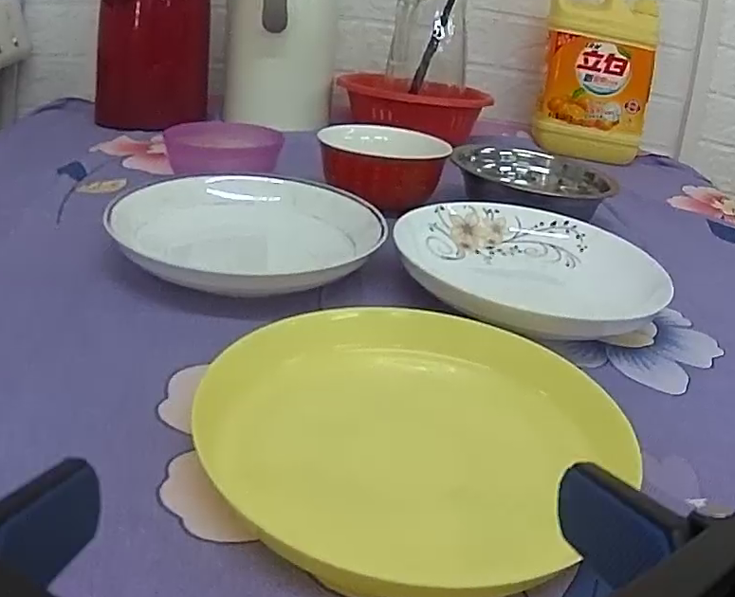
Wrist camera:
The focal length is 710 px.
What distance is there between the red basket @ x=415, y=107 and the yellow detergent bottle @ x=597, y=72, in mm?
254 millimetres
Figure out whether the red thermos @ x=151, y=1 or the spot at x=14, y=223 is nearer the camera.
the spot at x=14, y=223
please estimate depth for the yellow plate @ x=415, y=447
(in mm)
292 millimetres
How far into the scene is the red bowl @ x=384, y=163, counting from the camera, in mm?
515 millimetres
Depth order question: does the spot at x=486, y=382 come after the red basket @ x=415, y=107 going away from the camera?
no
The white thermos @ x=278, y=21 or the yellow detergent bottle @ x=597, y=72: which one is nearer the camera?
the white thermos
